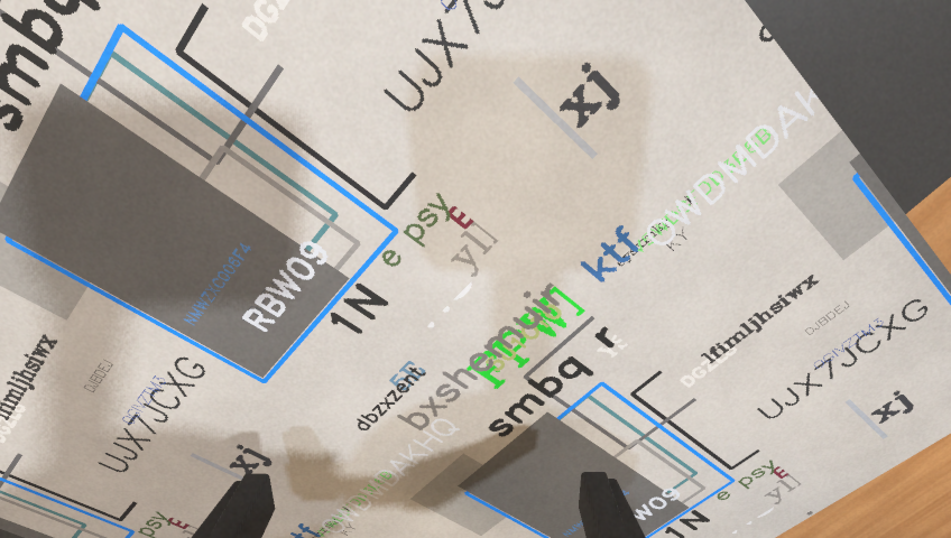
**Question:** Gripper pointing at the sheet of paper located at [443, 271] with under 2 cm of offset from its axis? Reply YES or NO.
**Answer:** NO

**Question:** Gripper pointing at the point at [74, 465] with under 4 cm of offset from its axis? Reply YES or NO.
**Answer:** NO

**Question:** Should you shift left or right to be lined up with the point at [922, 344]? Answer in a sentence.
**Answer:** Measured against the claw, the point at [922, 344] lies right.

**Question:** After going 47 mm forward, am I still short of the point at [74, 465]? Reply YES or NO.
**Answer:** NO

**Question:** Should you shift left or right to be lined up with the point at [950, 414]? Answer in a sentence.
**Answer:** To reach the point at [950, 414], the hand has to go right.

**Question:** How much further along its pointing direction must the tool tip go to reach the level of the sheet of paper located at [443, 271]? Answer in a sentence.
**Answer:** Only counting the approach direction, the sheet of paper located at [443, 271] is forward of the fingertip plane by 17 mm.

